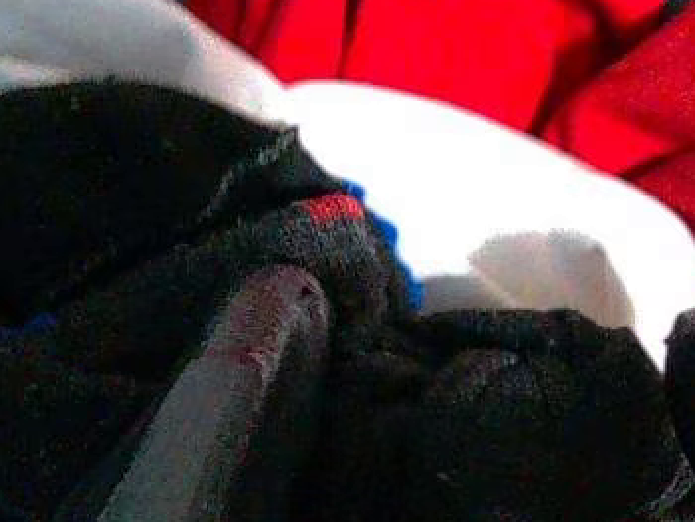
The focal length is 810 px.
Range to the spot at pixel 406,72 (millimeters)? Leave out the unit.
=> 143
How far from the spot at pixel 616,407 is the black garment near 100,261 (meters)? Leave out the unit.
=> 0.068
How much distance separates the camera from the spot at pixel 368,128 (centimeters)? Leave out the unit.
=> 12.7
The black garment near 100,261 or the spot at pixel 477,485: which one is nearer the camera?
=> spot at pixel 477,485
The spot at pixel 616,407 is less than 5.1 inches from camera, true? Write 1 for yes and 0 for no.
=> 1
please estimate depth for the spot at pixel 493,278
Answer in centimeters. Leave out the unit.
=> 13.5
